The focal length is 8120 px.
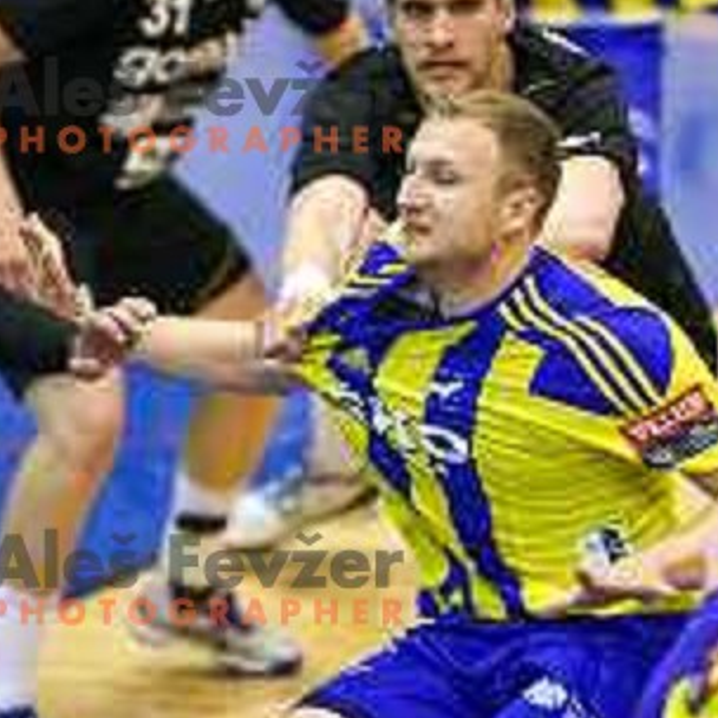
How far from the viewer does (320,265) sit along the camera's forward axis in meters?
13.6

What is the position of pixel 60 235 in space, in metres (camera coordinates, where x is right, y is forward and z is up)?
(-0.51, 13.98, 0.21)

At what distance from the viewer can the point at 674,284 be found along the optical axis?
13648 millimetres

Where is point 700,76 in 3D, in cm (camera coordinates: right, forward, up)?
(67, 1600, 56)

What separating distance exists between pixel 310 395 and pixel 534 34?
114 cm

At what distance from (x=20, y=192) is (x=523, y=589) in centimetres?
127

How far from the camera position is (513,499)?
524 inches

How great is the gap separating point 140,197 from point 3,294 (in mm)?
600

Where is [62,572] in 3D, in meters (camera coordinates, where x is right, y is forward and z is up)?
(-0.53, 14.58, -0.38)

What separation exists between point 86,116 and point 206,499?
126cm

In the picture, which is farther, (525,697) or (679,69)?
(679,69)

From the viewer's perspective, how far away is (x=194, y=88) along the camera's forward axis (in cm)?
1428

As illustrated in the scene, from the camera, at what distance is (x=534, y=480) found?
13.3 metres

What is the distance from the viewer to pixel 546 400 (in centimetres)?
1321

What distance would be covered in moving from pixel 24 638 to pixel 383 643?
2.57ft

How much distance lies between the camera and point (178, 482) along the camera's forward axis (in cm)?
1529

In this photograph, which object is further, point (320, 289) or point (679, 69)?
point (679, 69)

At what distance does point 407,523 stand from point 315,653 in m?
0.86

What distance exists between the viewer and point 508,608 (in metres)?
13.3

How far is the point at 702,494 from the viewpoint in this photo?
1320 centimetres
